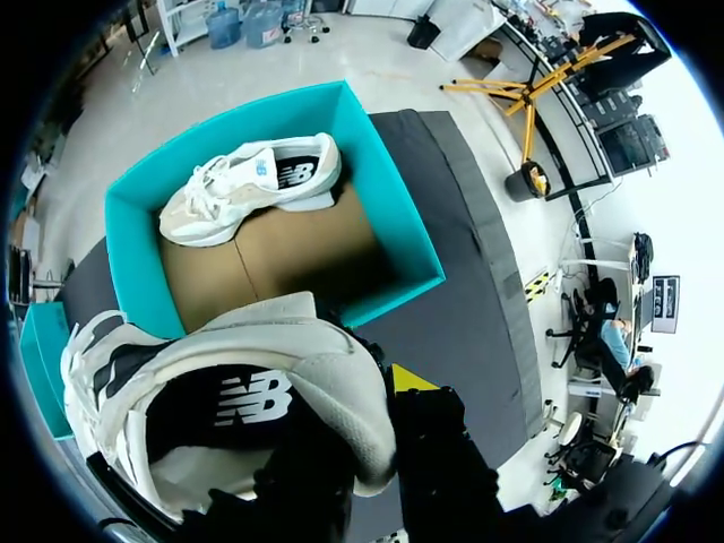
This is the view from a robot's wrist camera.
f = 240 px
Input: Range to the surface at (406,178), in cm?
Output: About 40.7 cm from the camera.
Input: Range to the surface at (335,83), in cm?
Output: About 23.1 cm from the camera.
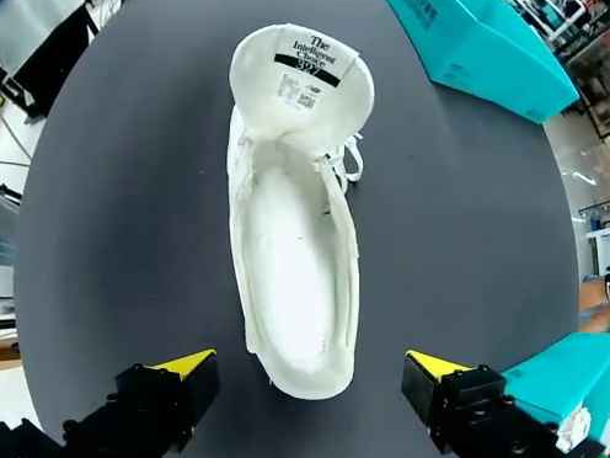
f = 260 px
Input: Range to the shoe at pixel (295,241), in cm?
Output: About 22.0 cm from the camera.
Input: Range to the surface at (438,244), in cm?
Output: About 25.6 cm from the camera.
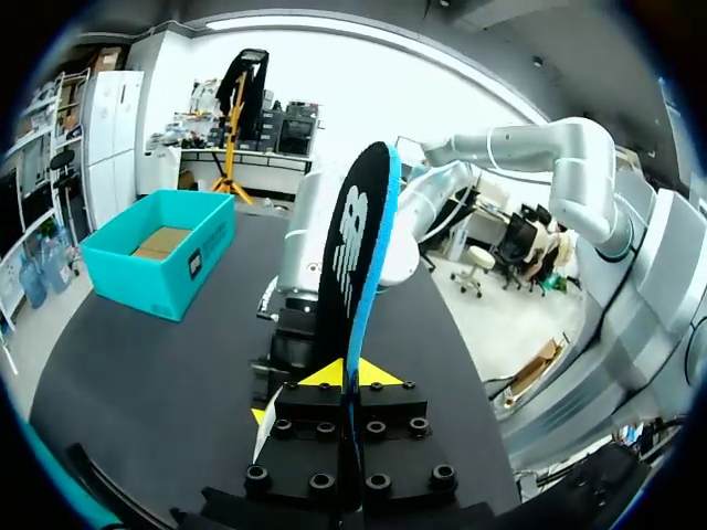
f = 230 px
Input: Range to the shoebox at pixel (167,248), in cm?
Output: About 51.5 cm from the camera.
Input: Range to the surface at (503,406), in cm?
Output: About 78.2 cm from the camera.
